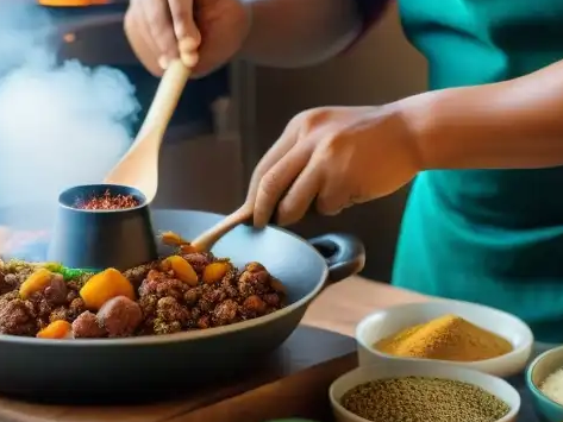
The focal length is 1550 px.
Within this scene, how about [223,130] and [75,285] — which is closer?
[75,285]

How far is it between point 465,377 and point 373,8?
0.85 m

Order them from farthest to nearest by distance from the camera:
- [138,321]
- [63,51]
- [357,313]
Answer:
[63,51], [357,313], [138,321]

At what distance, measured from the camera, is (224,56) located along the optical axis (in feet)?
5.96

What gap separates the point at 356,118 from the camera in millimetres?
1462

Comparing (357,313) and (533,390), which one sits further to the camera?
(357,313)

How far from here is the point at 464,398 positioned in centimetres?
130

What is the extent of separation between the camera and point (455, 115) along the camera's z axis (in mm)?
1492

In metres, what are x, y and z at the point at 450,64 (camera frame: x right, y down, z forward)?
(0.21, -0.18, 1.93)

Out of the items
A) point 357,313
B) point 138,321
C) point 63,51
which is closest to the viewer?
point 138,321

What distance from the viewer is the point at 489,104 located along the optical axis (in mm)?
1499

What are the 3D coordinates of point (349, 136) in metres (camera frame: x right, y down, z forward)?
(0.06, -0.07, 1.43)

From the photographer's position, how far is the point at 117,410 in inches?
48.3

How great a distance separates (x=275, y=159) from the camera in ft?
4.73

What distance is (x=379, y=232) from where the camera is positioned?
10.0 feet

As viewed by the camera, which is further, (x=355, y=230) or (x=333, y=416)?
(x=355, y=230)

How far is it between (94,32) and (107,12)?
78mm

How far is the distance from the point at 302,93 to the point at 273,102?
6 cm

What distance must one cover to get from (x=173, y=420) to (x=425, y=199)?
915 millimetres

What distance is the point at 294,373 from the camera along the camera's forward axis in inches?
51.9

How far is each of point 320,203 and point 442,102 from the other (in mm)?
167

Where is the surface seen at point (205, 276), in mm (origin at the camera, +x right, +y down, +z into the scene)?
(-67, 58, 1374)

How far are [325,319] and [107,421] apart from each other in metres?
0.59
